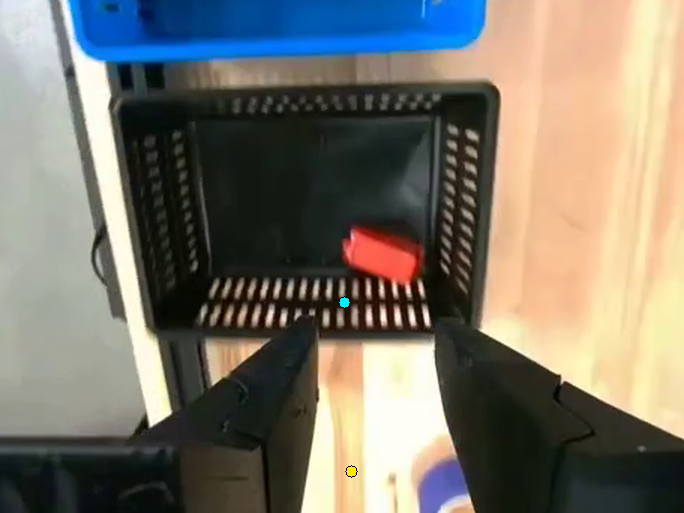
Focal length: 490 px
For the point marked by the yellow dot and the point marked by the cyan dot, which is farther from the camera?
point marked by the yellow dot

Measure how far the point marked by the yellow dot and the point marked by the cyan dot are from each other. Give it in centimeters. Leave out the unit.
13.8

